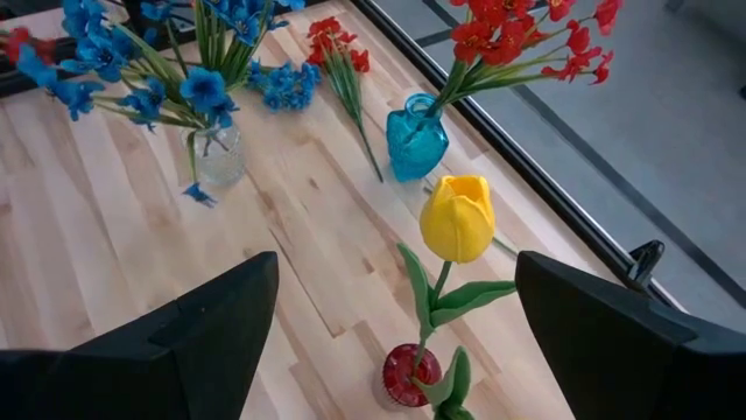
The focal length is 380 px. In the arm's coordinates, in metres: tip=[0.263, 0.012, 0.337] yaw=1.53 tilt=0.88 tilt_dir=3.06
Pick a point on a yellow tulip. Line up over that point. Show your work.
Yellow tulip: pixel (458, 218)
Going straight down, the gripper lands at: (368, 383)
Gap right in the picture ~ 0.029 m
Gap up in the picture ~ 0.037 m
Picture right, in the arm's axes = (cos(yaw), sin(yaw)) = (cos(1.53), sin(1.53)) = (0.041, 0.999)
Picture up, in the arm's axes = (-sin(yaw), cos(yaw)) = (-0.999, 0.041)
Move = gap right * picture right + gap up * picture up = 0.029 * (0.041, 0.999) + 0.037 * (-0.999, 0.041) = (-0.036, 0.030) m
New position = tip + move = (0.263, 0.012) + (-0.036, 0.030) = (0.227, 0.042) m
Distance to move = sqrt((-0.036)**2 + 0.030**2) = 0.047 m
Already lined up (within 0.02 m)? 0.047 >= 0.02, so no
